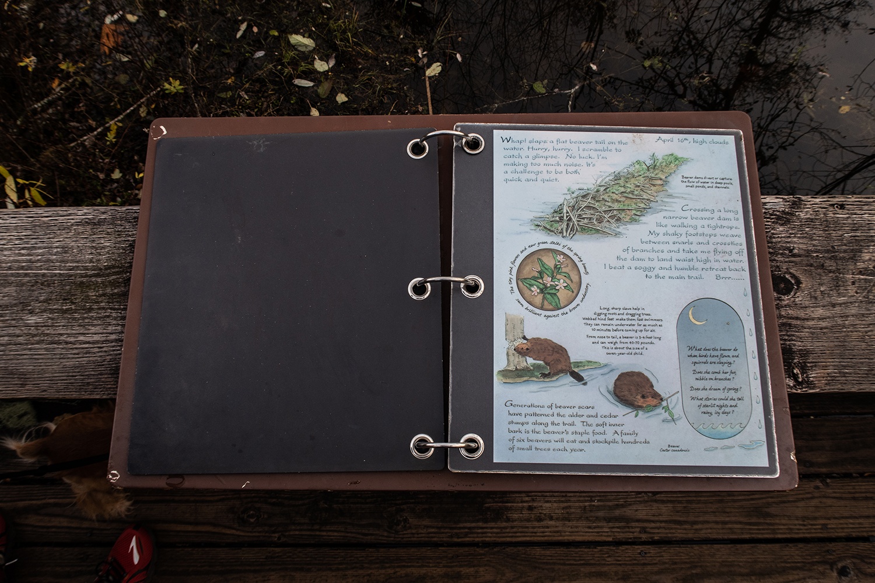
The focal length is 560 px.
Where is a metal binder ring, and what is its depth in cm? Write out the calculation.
Location: (466, 143)
Opposite edges: (407, 146), (485, 140)
Apparent size = √((485 − 407)² + (146 − 140)²) = 78 px
Real size ≈ 6.8 cm
Distance = focal length × real size ÷ apparent size = 560 × 6.8 ÷ 78 = 48.8 cm
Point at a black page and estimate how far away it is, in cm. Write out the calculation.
Location: (289, 308)
Opposite edges: (252, 470), (325, 134)
Apparent size = √((325 − 252)² + (470 − 134)²) = 344 px
Real size ≈ 29.0 cm
Distance = focal length × real size ÷ apparent size = 560 × 29.0 ÷ 344 = 47.2 cm
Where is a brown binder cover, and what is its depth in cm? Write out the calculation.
Location: (445, 222)
Opposite edges: (125, 337), (771, 306)
Apparent size = √((771 − 125)² + (337 − 306)²) = 647 px
Real size ≈ 54.9 cm
Distance = focal length × real size ÷ apparent size = 560 × 54.9 ÷ 647 = 47.5 cm
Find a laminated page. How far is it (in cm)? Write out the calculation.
Location: (609, 305)
Opposite edges: (559, 127), (659, 473)
Apparent size = √((659 − 559)² + (473 − 127)²) = 360 px
Real size ≈ 29.8 cm
Distance = focal length × real size ÷ apparent size = 560 × 29.8 ÷ 360 = 46.4 cm
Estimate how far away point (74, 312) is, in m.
0.52
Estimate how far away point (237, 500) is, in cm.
66.2
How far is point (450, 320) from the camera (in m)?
0.46
